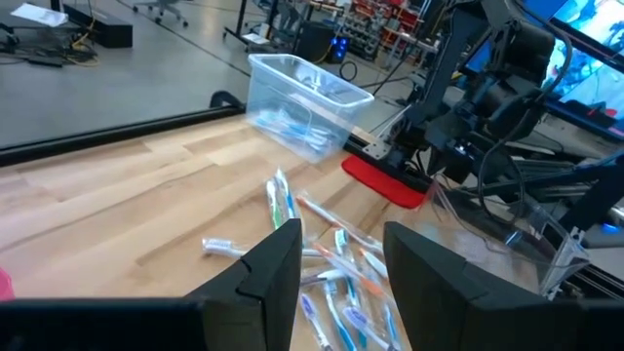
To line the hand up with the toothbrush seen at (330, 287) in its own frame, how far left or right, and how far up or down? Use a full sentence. In the end effector's frame, pointing the fingers straight at the toothbrush seen at (330, 287) calls for a shift of 0.9 centimeters to the right and 21.7 centimeters down.
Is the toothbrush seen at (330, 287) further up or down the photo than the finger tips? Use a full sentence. In the photo, the toothbrush seen at (330, 287) appears further down.
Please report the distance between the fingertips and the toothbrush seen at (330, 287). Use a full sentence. Distance from the claw tips to the toothbrush seen at (330, 287) is estimated at 32.4 centimeters.
